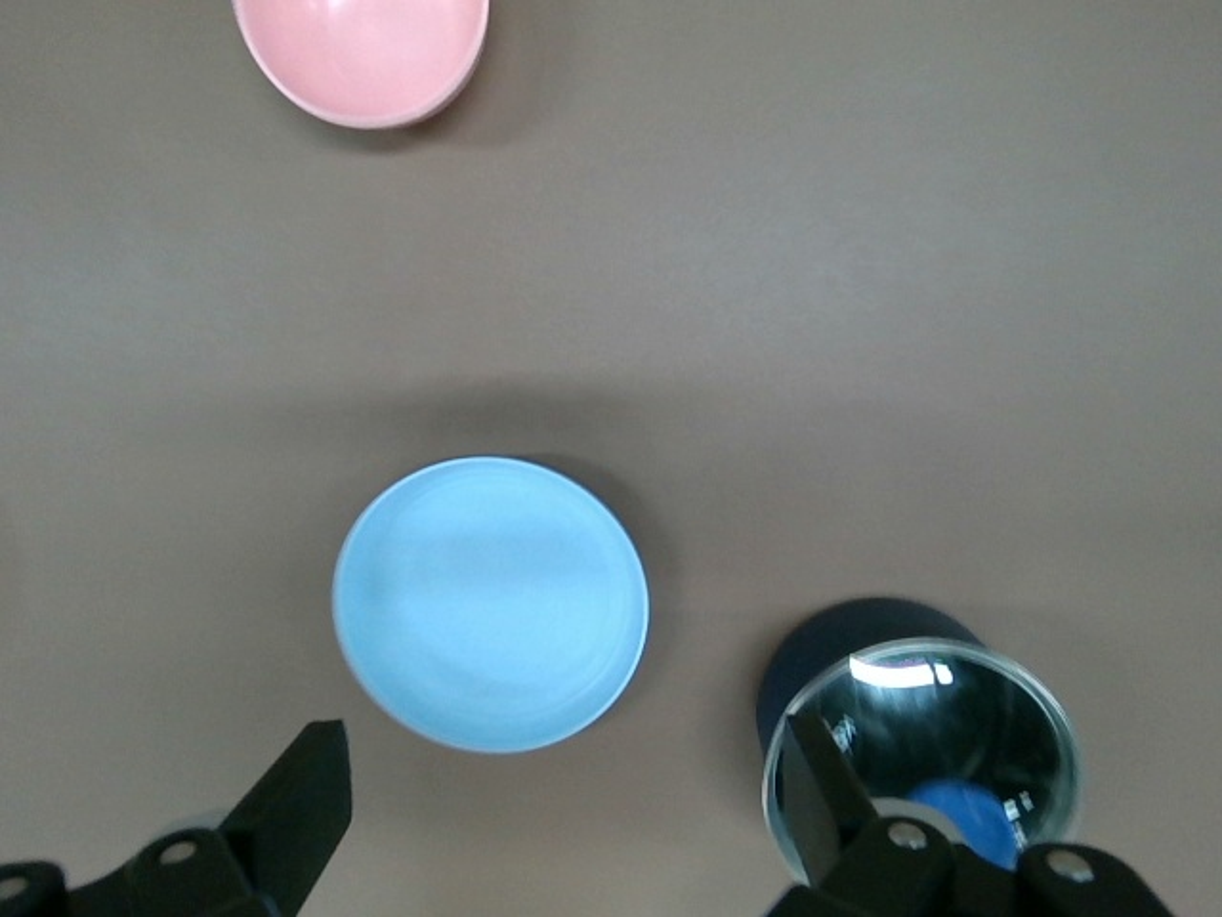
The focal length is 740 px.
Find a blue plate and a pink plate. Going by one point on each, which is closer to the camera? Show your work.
Blue plate: at (493, 597), depth ~ 48.5 cm
Pink plate: at (358, 62), depth ~ 41.9 cm
Compare the depths: 41.9 < 48.5
Closer: pink plate
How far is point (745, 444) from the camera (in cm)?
46.1
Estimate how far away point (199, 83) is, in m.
0.44
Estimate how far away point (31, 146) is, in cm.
45.6
